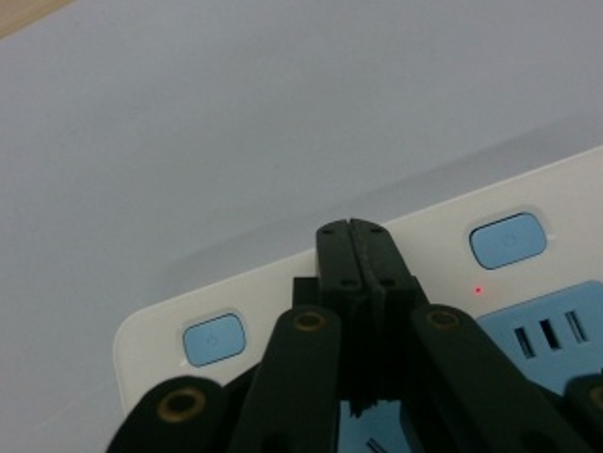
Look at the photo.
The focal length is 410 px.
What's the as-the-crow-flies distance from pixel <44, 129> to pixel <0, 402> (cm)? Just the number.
11.1
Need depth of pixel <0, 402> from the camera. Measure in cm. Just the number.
15.8
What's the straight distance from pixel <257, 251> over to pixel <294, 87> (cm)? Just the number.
6.5
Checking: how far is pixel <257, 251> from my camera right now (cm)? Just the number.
14.9
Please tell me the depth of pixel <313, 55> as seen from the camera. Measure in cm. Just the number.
15.9
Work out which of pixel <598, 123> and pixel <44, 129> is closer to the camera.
pixel <598, 123>
